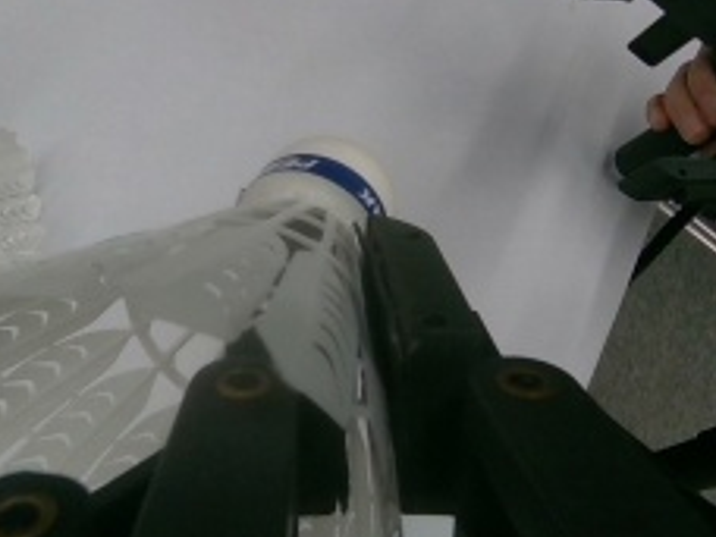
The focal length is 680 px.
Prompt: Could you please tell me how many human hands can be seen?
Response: One human hand can be seen, at the right edge.

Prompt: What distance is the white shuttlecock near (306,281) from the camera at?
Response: 3.9 inches.

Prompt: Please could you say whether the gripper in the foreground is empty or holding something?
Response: Holding something

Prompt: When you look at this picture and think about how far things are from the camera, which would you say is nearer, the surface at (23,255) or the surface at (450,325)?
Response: The surface at (450,325).

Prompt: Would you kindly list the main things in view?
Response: In view are a white shuttlecock with a blue band, dark gripper jaws, a white surface, part of a hand on a dark device, a bumpy white object at the left edge and a patch of grey floor.

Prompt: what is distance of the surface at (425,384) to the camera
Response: 3.1 inches.

